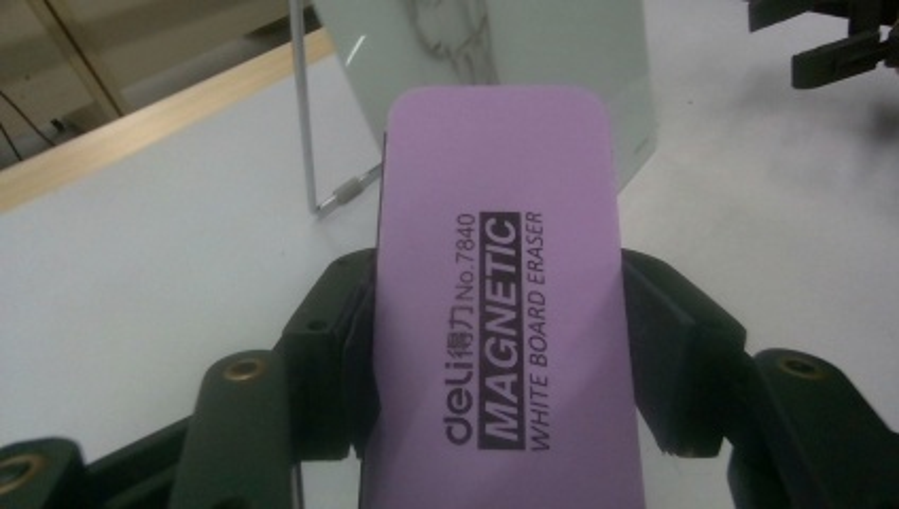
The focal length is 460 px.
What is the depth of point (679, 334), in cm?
6.9
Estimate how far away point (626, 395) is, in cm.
7.8
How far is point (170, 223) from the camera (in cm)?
30.1
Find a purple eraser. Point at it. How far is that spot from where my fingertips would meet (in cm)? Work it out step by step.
Where the fingertips would meet: pixel (488, 285), depth ≈ 11.4 cm
Purple eraser: pixel (507, 425), depth ≈ 7.6 cm
Ahead = object depth − fingertip depth = 7.6 − 11.4 = -3.8 cm
Right of the fingertips ≈ 0.0 cm
Down from the fingertips ≈ 2.1 cm
Distance = √(ahead² + right² + down²) = √((-3.8)² + 0.0² + 2.1²) = 4.3 cm
